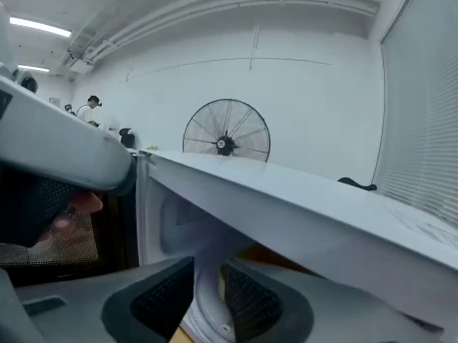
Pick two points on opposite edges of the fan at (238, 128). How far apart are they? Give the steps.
Real size: about 71.3 cm
Edges: (189, 123), (268, 132)
Apparent size = sqrt((268 - 189)^2 + (132 - 123)^2) = 80 px
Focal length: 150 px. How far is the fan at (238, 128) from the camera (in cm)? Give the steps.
Distance from the camera = focal length * real size / apparent size = 150 * 71.3 / 80 = 133.7 cm
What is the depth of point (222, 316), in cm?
16.9
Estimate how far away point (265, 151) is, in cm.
125.2
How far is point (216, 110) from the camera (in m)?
1.239
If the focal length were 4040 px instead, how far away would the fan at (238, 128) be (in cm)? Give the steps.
Distance from the camera = focal length * real size / apparent size = 4040 * 71.3 / 80 = 3600.7 cm
